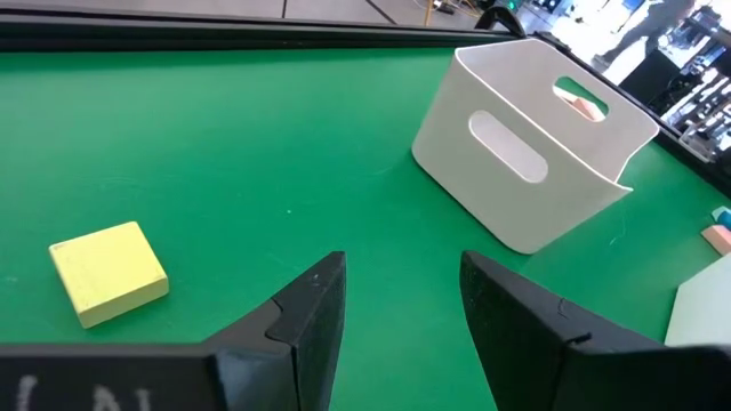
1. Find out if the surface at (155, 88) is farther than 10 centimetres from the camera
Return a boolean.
True
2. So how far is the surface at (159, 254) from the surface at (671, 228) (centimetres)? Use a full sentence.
The segment joining the surface at (159, 254) and the surface at (671, 228) has a length of 47.9 centimetres.
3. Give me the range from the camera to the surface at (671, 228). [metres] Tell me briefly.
The surface at (671, 228) sits 0.394 metres from the camera.
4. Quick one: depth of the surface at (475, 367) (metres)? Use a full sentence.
Measured from the camera, the surface at (475, 367) is 0.192 metres away.
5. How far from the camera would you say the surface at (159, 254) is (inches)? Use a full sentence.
In camera coordinates, the surface at (159, 254) has a depth of 6.6 inches.
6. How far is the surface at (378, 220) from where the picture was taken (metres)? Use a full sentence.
The distance between the lens and the surface at (378, 220) is 0.235 metres.
